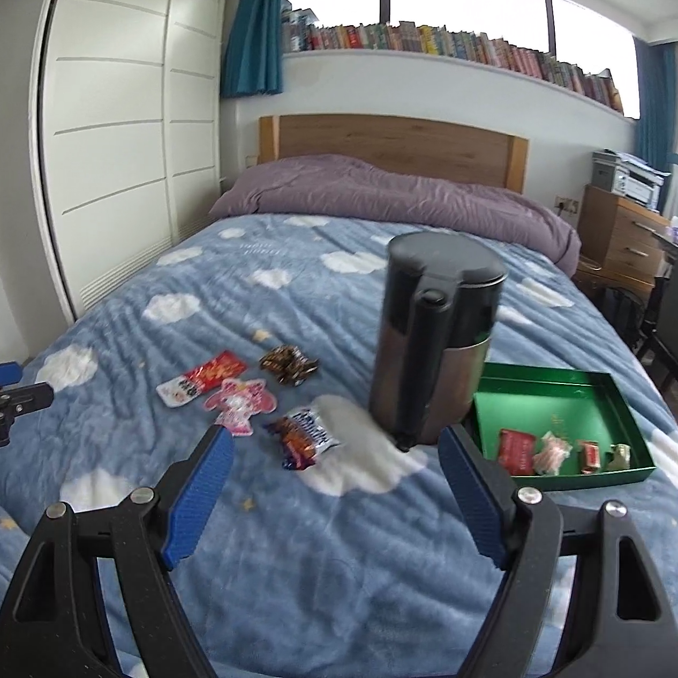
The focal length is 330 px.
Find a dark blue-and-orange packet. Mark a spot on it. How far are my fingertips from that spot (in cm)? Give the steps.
Where the fingertips would meet: pixel (338, 431), depth ≈ 12.9 cm
Dark blue-and-orange packet: pixel (306, 435), depth ≈ 36.6 cm
Ahead = object depth - fingertip depth = 36.6 - 12.9 = 23.7 cm
Right of the fingertips ≈ -3.5 cm
Down from the fingertips ≈ 7.2 cm
Distance = √(ahead² + right² + down²) = √(23.7² + (-3.5)² + 7.2²) = 25.0 cm
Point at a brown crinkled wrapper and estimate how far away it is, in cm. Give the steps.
Pixel: (289, 363)
Edge pixels: (272, 350), (307, 379)
Apparent size = √((307 - 272)² + (379 - 350)²) = 45 px
Real size ≈ 6.7 cm
Depth = focal length × real size / apparent size = 330 × 6.7 / 45 = 49.1 cm
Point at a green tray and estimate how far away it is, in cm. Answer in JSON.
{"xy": [533, 405], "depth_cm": 44.1}
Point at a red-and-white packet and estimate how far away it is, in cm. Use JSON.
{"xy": [200, 386], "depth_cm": 46.2}
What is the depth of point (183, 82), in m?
1.17
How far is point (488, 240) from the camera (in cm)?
114.3
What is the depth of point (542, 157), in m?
1.43
